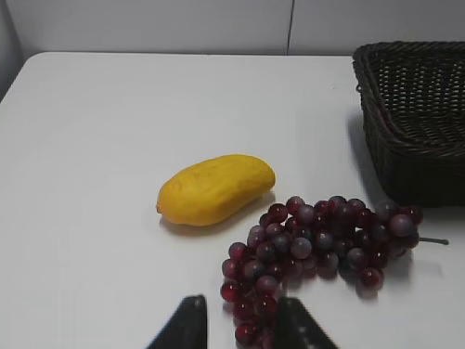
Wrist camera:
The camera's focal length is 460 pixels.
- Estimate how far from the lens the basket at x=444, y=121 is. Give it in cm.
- The camera is 58.5 centimeters from the basket at x=444, y=121.
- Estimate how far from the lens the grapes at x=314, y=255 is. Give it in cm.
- The camera is 40.1 centimeters from the grapes at x=314, y=255.
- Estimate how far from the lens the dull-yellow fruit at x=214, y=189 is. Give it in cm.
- The camera is 42.0 centimeters from the dull-yellow fruit at x=214, y=189.
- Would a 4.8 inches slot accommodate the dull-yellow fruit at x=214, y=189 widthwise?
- yes
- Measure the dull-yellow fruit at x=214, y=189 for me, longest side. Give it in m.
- That's around 0.116 meters.
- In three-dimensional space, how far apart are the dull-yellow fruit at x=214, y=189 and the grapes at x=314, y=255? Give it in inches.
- It's about 4.2 inches.
